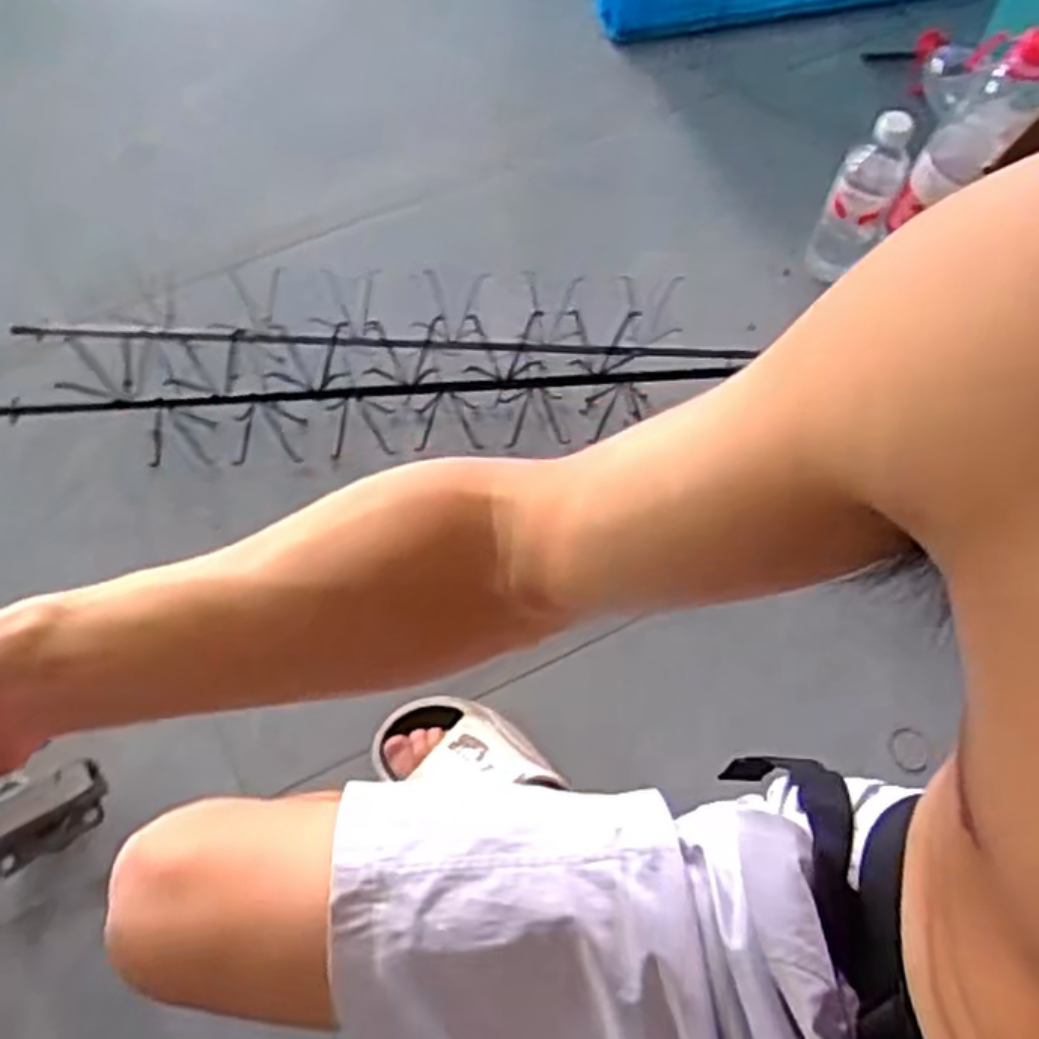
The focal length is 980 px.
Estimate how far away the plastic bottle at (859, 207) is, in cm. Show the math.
Edge pixels: (897, 109), (827, 284)
True size: about 20.0 cm
Size in the image = sqrt((897 - 827)^2 + (284 - 109)^2) = 188 px
Distance from the camera = focal length * true size / size in the image = 980 * 20.0 / 188 = 104.3 cm
